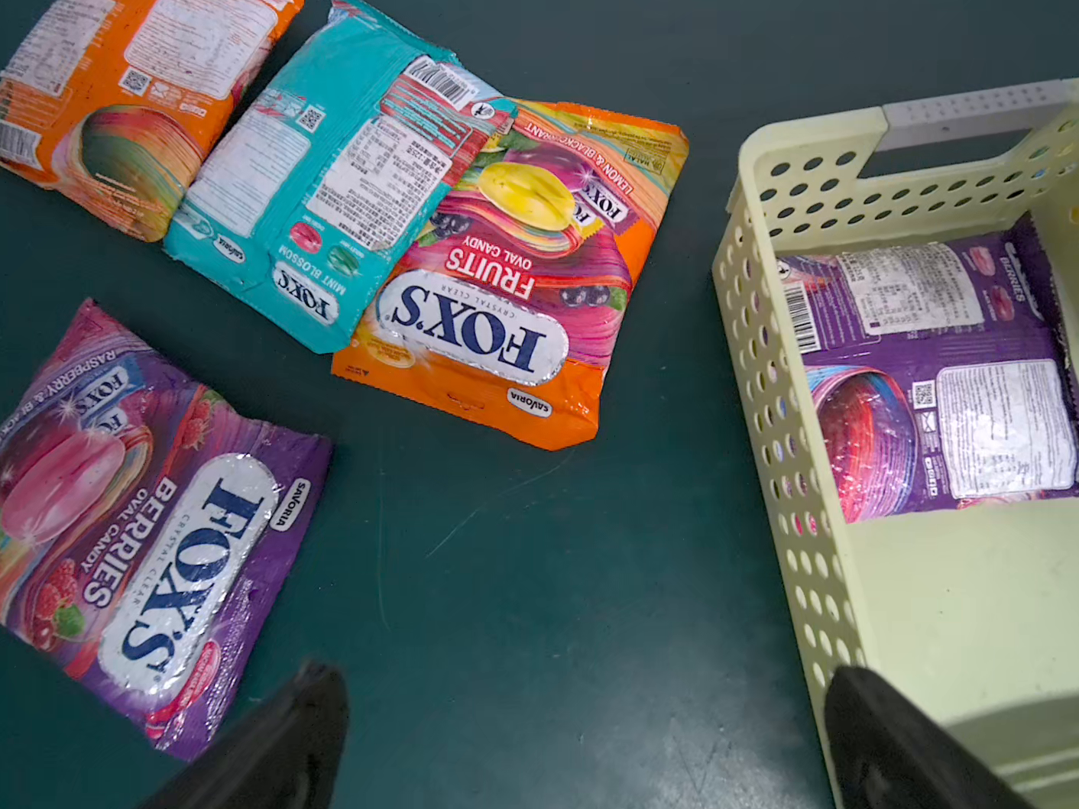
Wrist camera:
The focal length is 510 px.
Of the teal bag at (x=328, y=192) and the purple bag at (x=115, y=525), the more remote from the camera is the teal bag.
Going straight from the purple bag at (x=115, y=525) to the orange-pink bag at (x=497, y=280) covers 0.191 metres.
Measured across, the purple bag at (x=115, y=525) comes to 0.142 metres.
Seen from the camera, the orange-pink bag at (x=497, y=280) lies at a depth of 0.252 metres.
